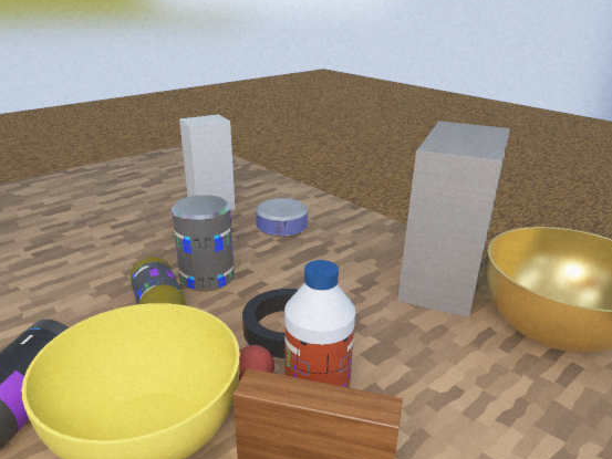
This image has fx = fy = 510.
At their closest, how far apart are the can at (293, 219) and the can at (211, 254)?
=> 11.4 centimetres.
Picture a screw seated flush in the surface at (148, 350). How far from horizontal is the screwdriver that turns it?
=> 30 deg.
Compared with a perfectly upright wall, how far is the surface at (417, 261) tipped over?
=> 0 deg.
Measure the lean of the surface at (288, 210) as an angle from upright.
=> 89 deg.
